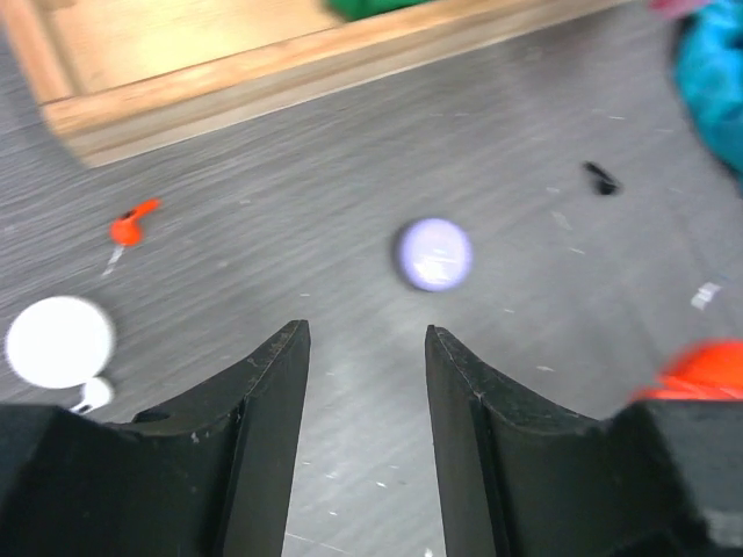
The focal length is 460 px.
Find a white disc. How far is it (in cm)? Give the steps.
Pixel: (60, 341)
Edges: (60, 296), (60, 388)
Size in pixels = 388 − 296 = 92 px
Actual size ≈ 4.9 cm
Depth = focal length × actual size / size in pixels = 460 × 4.9 / 92 = 24.5 cm
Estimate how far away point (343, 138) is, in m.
0.311
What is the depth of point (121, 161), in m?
0.272
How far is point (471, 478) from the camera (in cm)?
7.7
